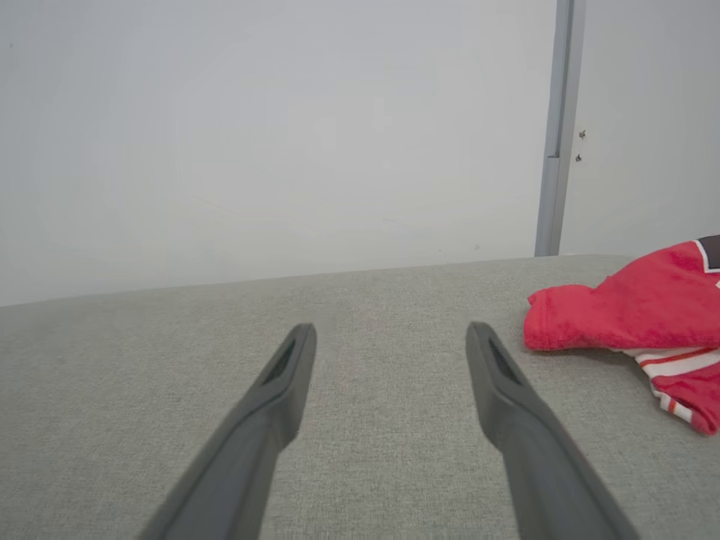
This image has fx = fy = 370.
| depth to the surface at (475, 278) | 414 mm. |
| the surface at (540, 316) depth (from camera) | 290 mm. |
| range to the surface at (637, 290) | 272 mm. |
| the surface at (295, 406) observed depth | 89 mm. |
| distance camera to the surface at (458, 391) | 259 mm. |
